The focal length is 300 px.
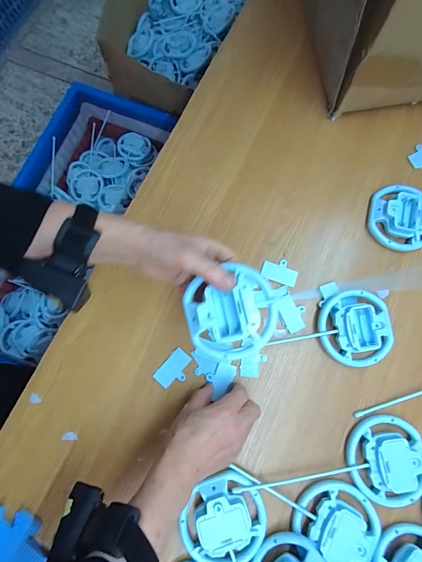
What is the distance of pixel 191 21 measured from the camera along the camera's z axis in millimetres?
995

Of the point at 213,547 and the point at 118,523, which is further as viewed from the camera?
the point at 213,547

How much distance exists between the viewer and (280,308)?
43.7 cm

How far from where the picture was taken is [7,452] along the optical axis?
0.39 m

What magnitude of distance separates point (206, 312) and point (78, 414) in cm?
23.7

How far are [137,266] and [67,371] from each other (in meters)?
0.19

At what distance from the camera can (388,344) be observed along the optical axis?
418mm

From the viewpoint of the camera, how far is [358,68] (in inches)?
16.09

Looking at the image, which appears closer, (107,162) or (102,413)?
(102,413)

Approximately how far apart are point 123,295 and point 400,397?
1.355ft

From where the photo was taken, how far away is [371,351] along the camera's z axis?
1.379ft

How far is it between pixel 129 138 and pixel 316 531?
1074 millimetres

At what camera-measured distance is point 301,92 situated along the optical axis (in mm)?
536

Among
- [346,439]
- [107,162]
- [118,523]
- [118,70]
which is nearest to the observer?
[118,523]

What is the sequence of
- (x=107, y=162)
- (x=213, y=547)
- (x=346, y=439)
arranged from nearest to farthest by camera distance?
(x=213, y=547) → (x=346, y=439) → (x=107, y=162)

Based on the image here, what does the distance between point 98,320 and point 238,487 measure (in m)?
0.29

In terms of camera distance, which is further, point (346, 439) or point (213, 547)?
point (346, 439)

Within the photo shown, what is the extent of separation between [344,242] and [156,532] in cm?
42.6

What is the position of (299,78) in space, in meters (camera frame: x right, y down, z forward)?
(0.158, -0.361, 0.539)

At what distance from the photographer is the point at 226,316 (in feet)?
1.04

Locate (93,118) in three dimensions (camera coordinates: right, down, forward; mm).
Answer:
(-382, -528, 981)

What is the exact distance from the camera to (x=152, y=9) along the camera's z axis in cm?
99.9

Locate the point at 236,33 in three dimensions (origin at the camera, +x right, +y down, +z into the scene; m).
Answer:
(0.046, -0.451, 0.550)
